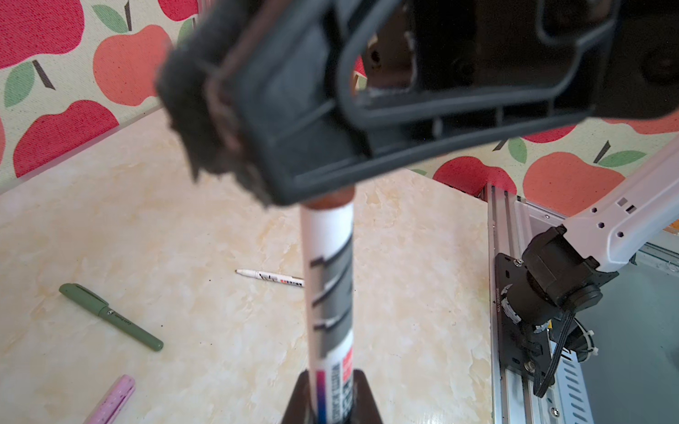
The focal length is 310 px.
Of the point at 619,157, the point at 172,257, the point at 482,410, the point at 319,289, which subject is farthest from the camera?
the point at 619,157

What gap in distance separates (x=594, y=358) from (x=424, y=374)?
10.96 inches

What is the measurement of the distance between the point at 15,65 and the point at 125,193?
0.709ft

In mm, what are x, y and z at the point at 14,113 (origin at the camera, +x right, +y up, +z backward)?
(-480, 135, -434)

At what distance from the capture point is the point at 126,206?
17.71 inches

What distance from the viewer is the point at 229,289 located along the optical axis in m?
0.40

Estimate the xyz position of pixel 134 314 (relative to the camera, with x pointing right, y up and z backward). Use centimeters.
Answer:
(-24.2, -11.2, -35.4)

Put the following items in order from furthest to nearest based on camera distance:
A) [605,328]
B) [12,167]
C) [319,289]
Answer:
[605,328] → [12,167] → [319,289]

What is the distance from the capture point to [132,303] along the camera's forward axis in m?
0.36

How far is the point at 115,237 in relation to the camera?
0.41 m

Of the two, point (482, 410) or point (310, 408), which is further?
point (482, 410)

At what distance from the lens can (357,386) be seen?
0.08 meters

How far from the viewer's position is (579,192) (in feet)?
2.19

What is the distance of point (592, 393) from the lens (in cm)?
42.7

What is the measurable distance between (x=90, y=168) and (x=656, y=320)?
98.1cm

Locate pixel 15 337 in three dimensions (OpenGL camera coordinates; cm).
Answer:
(-34.0, -12.2, -31.1)

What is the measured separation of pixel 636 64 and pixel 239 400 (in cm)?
37.5

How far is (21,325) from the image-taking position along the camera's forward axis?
31.8cm

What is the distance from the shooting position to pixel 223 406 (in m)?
0.32

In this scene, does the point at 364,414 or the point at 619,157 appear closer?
the point at 364,414

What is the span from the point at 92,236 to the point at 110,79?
0.31 metres

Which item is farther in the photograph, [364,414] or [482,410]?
[482,410]

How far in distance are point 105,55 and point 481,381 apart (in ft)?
2.52
